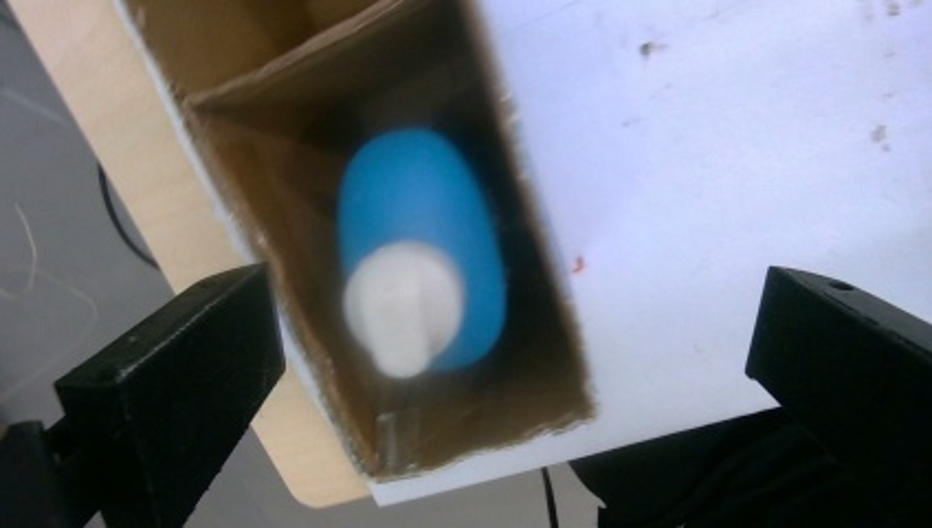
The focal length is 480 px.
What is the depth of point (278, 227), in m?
0.18
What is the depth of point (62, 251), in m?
1.13
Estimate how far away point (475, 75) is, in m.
0.29
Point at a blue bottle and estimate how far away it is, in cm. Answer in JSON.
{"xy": [418, 245], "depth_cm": 13.6}
